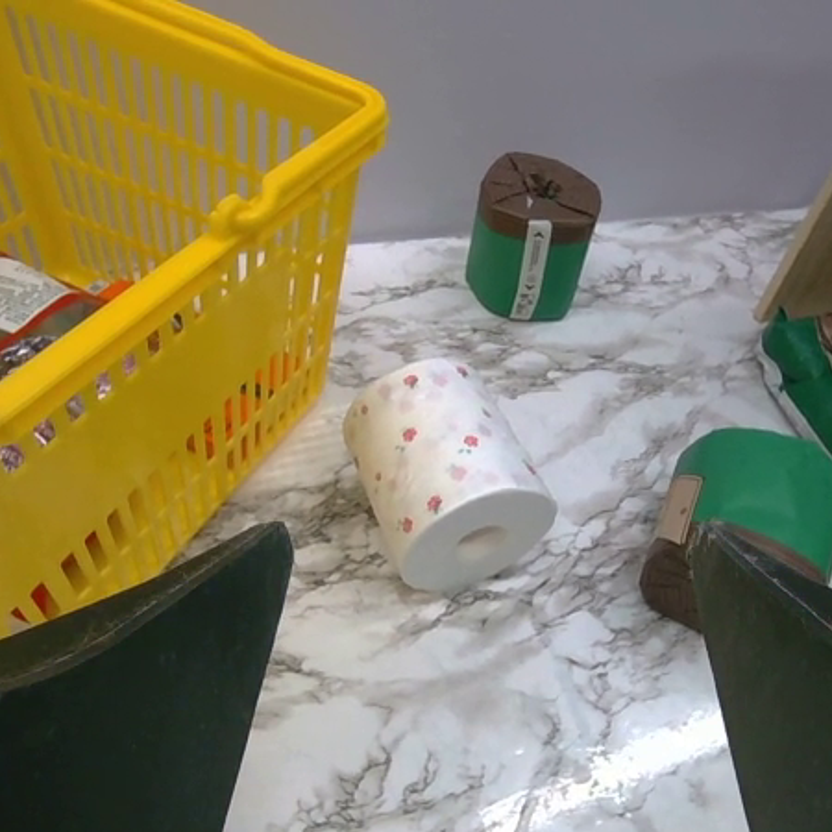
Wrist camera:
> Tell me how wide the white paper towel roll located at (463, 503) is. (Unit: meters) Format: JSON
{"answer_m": 0.099}
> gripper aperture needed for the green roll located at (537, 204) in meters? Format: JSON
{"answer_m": 0.099}
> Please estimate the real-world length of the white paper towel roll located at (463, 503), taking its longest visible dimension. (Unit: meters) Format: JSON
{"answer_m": 0.151}
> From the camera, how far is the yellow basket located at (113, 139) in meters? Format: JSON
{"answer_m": 0.501}
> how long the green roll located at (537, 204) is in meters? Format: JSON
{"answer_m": 0.150}
